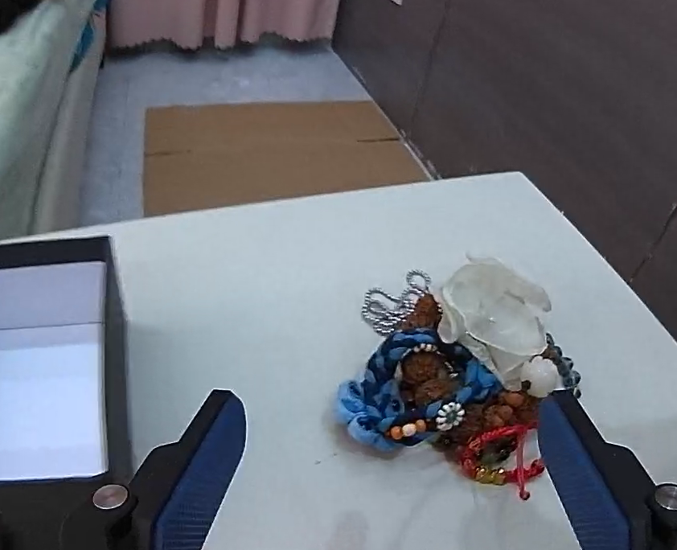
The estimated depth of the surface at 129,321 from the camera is 24 centimetres.
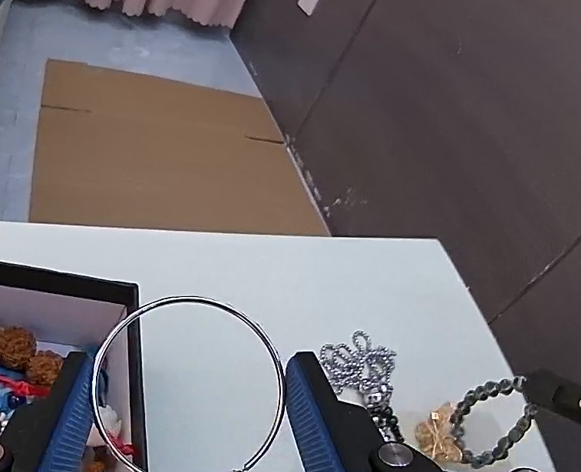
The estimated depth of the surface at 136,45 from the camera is 136 centimetres.
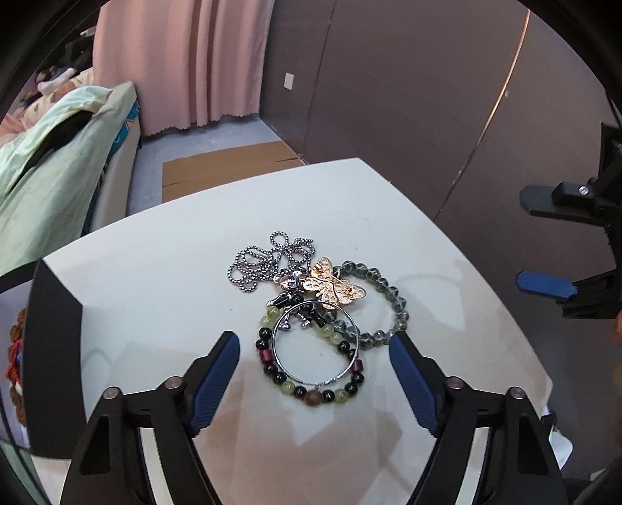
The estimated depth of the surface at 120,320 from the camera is 12 centimetres.
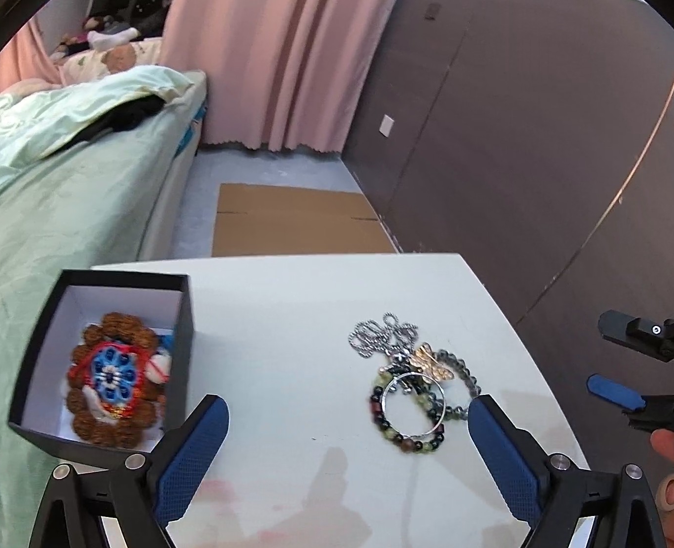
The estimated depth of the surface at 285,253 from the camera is 99 centimetres.
